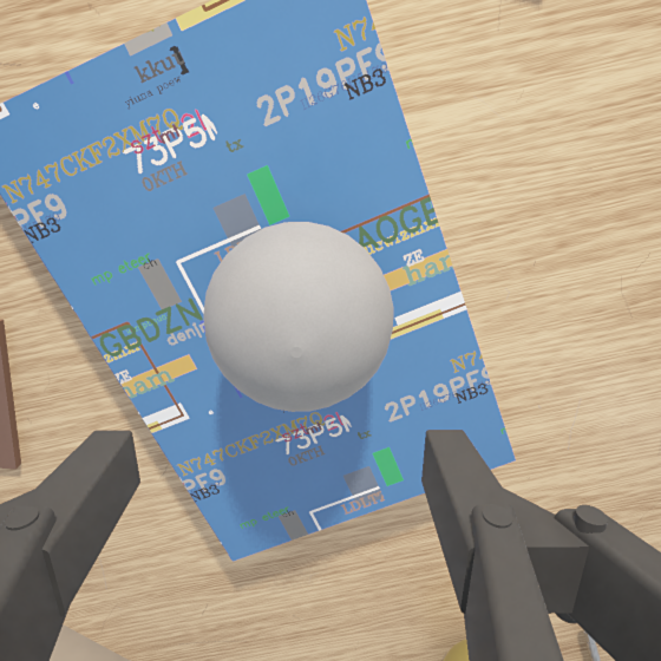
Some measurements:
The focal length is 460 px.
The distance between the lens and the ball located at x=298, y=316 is 13.2 centimetres.
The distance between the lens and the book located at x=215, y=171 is 18.0 centimetres.
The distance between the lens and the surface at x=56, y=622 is 7.4 centimetres.
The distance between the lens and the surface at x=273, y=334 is 13.3 centimetres.
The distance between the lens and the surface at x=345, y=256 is 14.2 centimetres.
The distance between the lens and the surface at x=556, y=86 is 19.6 centimetres.
